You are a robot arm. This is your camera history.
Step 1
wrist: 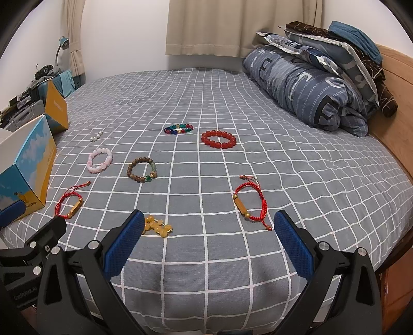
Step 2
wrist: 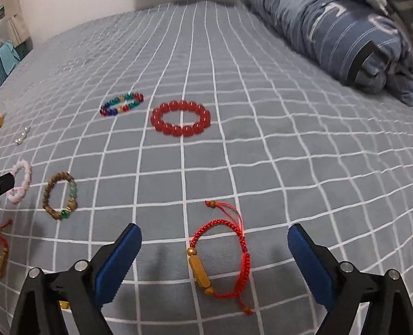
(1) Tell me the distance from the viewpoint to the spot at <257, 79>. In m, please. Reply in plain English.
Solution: From the viewpoint of this photo, the spot at <257, 79> is 0.315 m away.
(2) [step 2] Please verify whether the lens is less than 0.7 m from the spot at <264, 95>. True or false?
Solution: true
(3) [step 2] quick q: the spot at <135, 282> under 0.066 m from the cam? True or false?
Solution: false
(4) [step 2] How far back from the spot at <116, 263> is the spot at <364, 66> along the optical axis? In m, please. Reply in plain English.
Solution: The difference in camera distance, the spot at <364, 66> minus the spot at <116, 263>, is 0.173 m.
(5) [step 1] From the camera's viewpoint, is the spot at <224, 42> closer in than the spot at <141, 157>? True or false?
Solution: false
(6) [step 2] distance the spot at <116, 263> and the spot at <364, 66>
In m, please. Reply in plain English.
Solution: The spot at <116, 263> and the spot at <364, 66> are 0.478 m apart.
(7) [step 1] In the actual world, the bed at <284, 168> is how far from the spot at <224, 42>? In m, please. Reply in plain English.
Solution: Going straight from the bed at <284, 168> to the spot at <224, 42> covers 1.012 m.
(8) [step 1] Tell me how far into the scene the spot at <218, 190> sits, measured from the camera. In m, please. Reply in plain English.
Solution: The spot at <218, 190> appears at a camera distance of 0.250 m.
